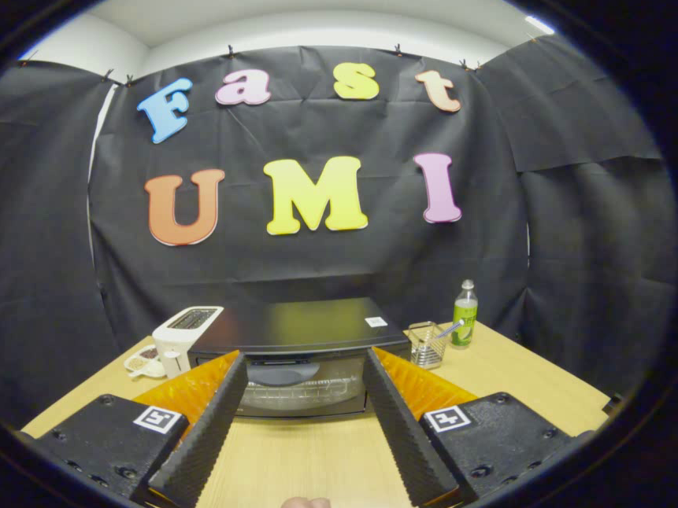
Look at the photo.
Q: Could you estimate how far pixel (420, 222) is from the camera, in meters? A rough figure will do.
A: around 0.94 meters
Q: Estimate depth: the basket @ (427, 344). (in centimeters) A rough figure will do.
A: around 51 centimeters
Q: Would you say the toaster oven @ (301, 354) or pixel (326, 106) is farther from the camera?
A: pixel (326, 106)
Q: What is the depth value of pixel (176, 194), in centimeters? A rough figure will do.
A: around 79 centimeters
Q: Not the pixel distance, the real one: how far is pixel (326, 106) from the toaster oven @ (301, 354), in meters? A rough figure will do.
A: around 1.03 meters
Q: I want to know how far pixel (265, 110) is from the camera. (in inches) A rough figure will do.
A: around 34 inches
